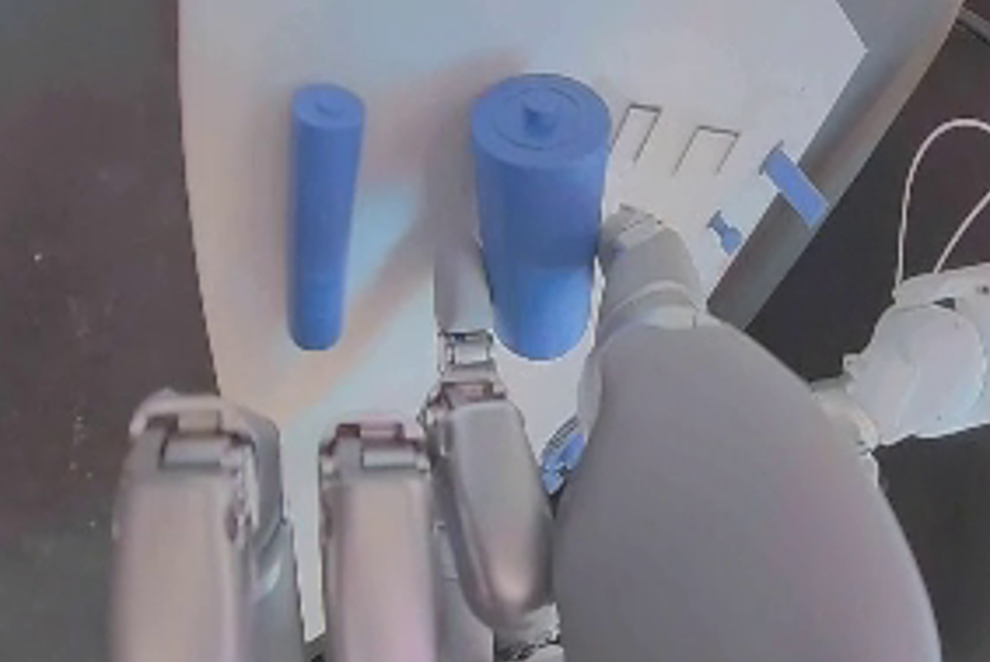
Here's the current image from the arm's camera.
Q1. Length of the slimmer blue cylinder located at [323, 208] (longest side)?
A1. 4.9 cm

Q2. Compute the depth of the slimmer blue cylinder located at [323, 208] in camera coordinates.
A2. 8.2 cm

